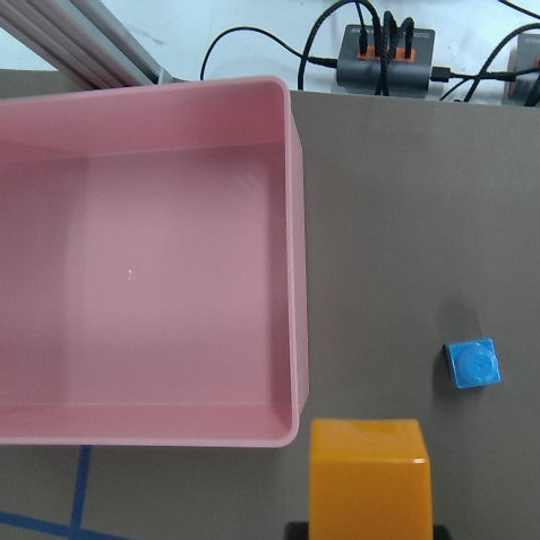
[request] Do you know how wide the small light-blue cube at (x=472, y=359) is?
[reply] about 3.5 cm
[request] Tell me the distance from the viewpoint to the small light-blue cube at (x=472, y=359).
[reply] about 36.2 cm
